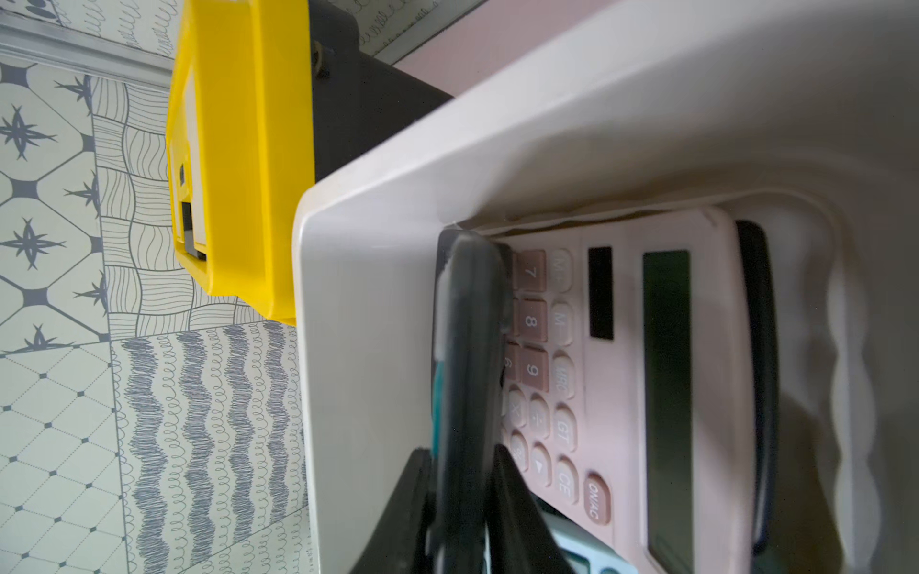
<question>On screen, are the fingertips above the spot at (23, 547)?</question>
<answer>Yes.</answer>
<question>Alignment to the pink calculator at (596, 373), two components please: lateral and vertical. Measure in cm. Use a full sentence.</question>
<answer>In the plane perpendicular to the gripper's axis, the tool must move to align with the pink calculator at (596, 373) by 5.0 cm right and 0.8 cm up.</answer>
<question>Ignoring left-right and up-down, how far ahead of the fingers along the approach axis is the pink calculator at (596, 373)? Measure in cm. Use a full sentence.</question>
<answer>In the gripper's forward direction, the gap from the tips to the pink calculator at (596, 373) measures 2.8 cm.</answer>
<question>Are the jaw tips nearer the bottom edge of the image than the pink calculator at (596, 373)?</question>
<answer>Yes.</answer>
